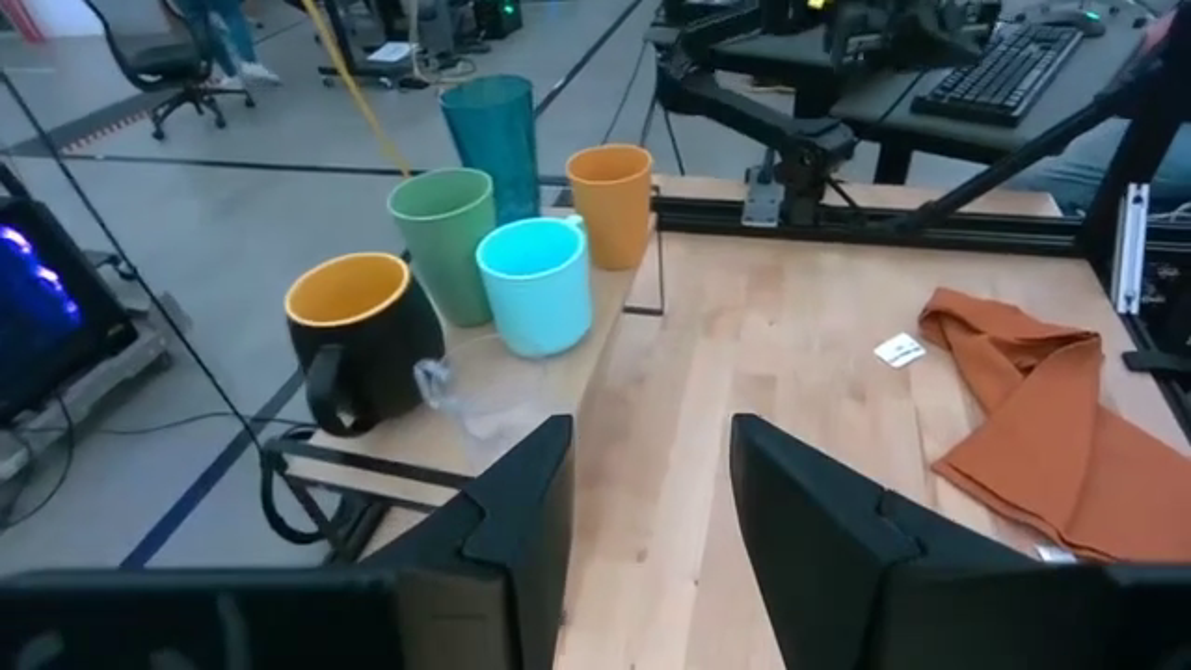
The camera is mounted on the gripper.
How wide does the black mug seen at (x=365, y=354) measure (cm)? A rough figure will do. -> 10
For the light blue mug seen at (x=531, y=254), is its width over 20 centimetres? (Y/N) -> N
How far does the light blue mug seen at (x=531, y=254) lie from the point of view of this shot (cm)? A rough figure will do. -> 50
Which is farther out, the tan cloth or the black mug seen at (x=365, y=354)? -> tan cloth
